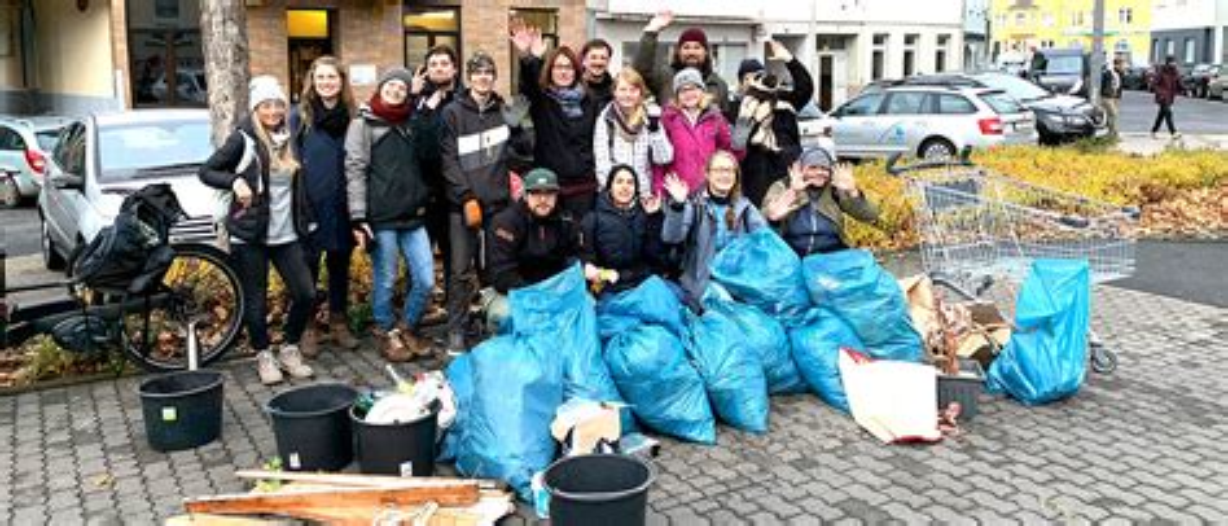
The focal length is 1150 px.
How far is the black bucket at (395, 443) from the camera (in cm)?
458.2
